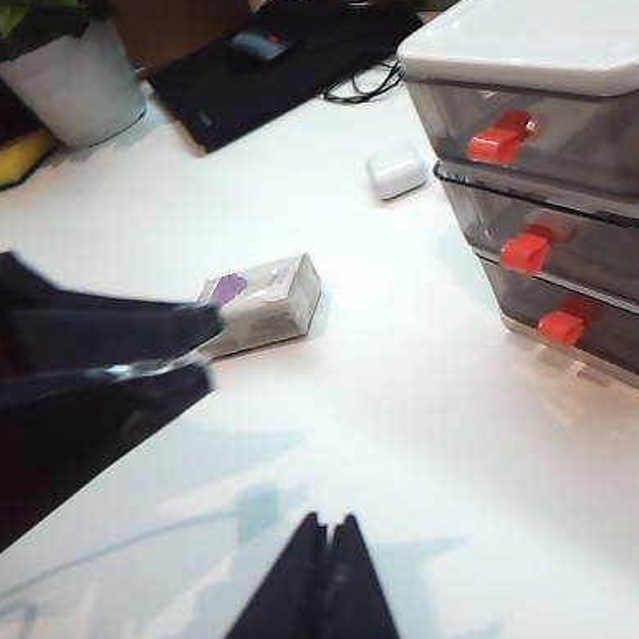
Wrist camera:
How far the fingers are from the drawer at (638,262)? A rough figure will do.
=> 22 cm
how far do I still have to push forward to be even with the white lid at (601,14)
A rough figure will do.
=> 22 cm
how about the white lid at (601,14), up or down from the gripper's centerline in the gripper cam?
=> up
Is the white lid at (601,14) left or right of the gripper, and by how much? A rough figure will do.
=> right 8 cm
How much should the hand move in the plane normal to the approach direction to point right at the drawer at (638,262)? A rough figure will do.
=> right 10 cm, down 7 cm
